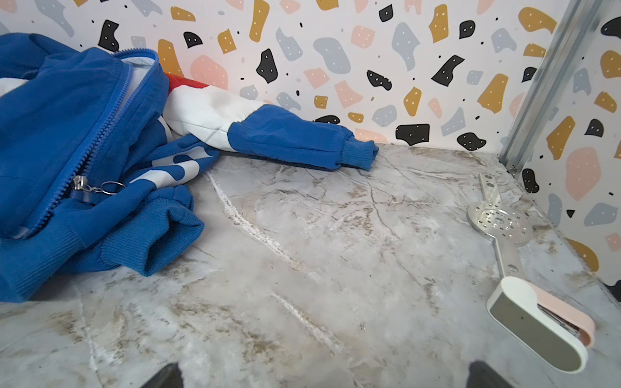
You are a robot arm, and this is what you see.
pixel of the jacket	x=31, y=144
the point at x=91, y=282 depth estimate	23.3 centimeters
